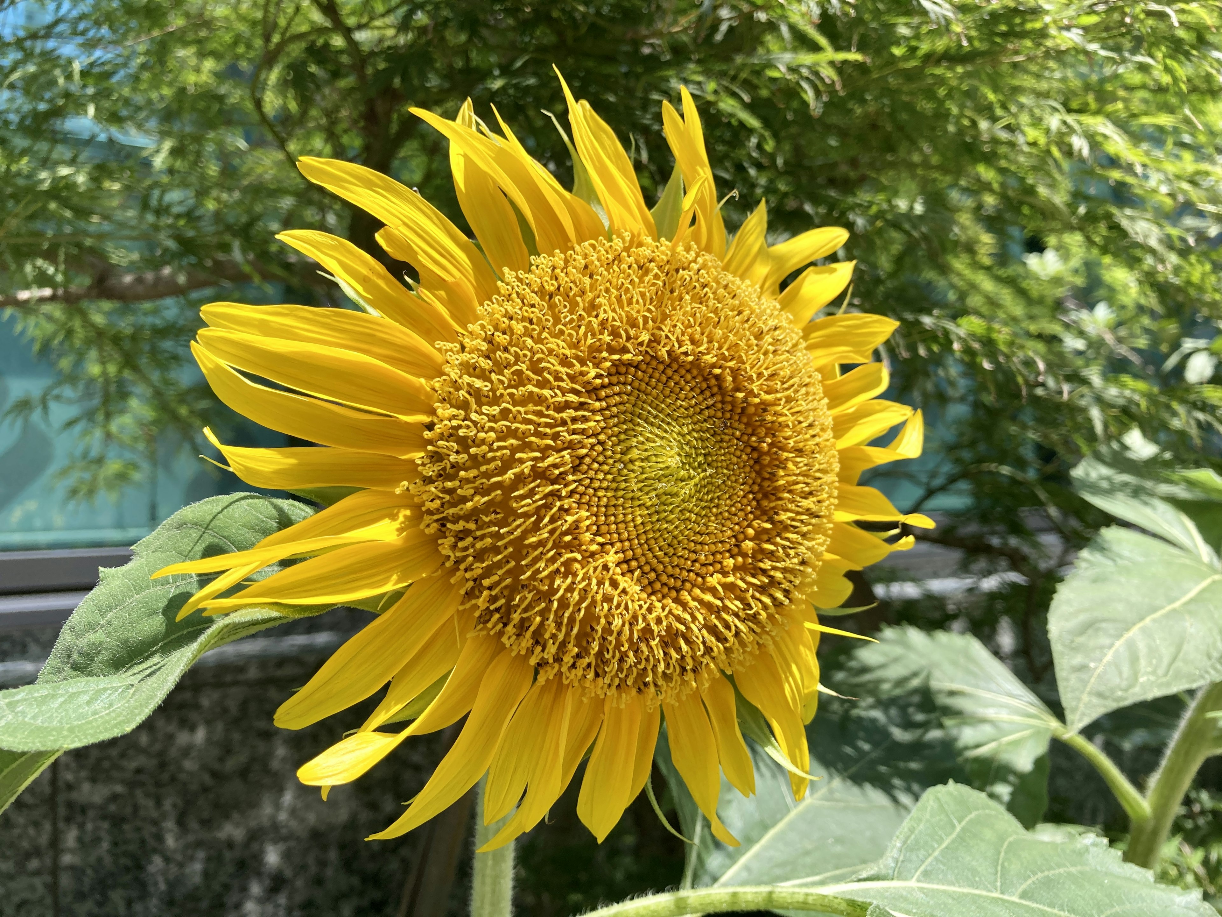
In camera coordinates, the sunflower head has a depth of 0.275 metres.
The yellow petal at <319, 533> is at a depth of 0.263 metres.
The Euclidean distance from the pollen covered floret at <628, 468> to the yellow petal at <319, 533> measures 0.087 metres.
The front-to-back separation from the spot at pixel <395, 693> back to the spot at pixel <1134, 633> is 0.108 metres.
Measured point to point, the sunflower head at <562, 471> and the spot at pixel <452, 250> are 0.070 metres apart.
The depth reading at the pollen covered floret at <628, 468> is 0.291 metres.
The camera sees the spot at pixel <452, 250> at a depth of 0.284 metres.
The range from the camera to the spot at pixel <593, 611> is 0.275 metres.
